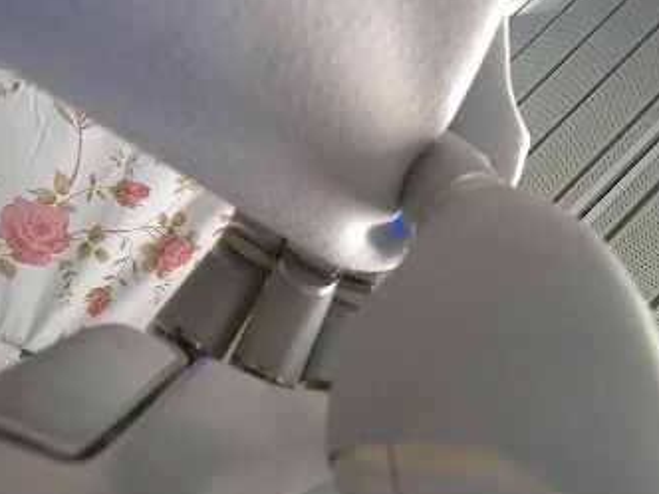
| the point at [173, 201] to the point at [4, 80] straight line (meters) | 0.214 |
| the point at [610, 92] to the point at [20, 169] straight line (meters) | 1.690 |
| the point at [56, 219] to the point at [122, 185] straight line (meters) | 0.089 |
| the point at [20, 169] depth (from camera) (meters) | 0.546 |
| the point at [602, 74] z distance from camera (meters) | 1.583 |
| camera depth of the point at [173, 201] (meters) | 0.643 |
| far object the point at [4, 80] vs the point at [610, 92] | point at [610, 92] |
